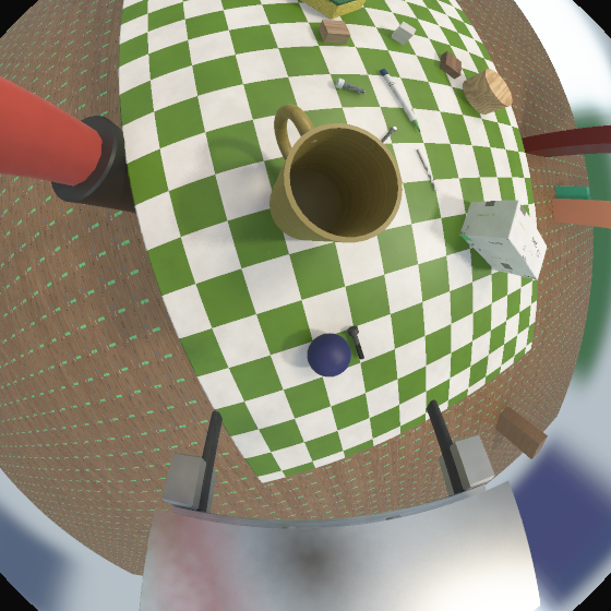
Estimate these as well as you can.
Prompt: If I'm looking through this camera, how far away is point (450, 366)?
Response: around 31.4 cm

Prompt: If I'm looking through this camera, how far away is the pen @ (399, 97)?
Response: around 19.9 cm

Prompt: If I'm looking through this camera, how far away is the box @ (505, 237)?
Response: around 19.4 cm

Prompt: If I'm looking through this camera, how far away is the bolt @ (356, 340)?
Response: around 25.8 cm

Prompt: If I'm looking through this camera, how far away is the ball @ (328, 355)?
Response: around 21.9 cm

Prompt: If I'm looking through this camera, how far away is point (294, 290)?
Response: around 23.9 cm

